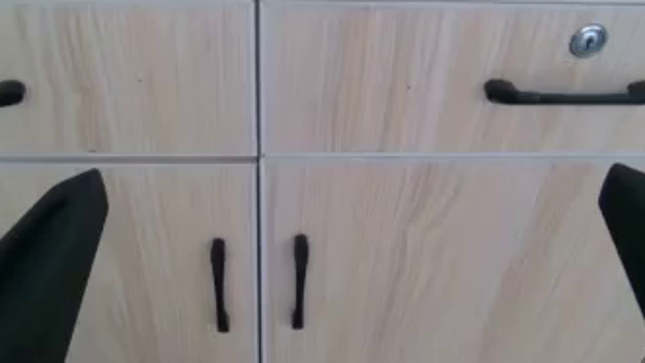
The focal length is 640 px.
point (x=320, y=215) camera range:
55.0 cm
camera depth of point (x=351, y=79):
45.3 cm
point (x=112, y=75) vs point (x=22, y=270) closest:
point (x=22, y=270)
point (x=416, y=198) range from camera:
54.9 cm
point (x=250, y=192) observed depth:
52.1 cm
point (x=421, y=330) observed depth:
70.2 cm
